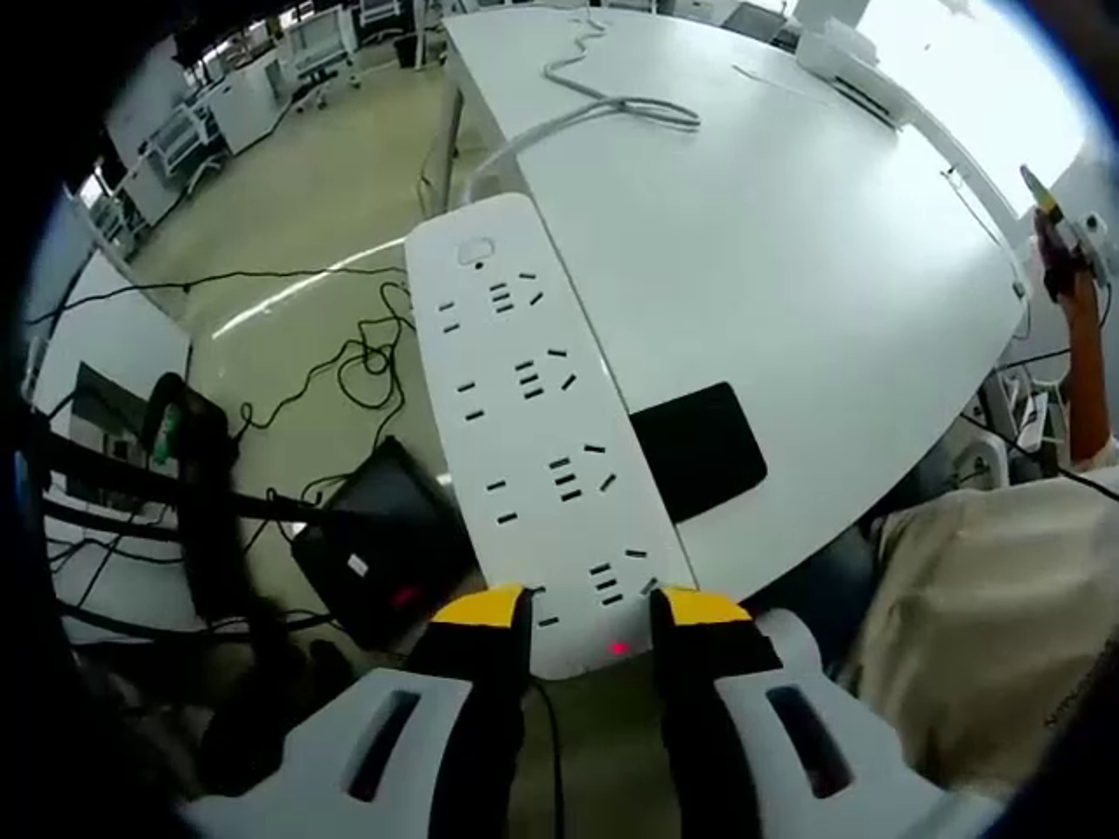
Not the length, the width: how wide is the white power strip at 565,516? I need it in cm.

7.1 centimeters.

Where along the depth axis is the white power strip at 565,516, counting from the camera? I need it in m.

0.130 meters.

